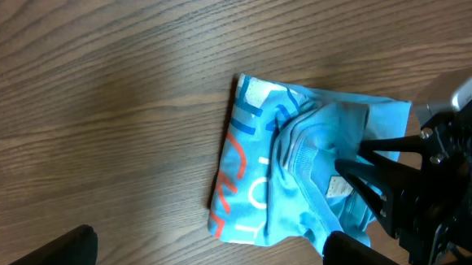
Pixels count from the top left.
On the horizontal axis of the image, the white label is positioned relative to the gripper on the right.
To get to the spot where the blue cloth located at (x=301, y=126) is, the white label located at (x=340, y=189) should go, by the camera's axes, 58 mm to the left, 72 mm up and 35 mm back.
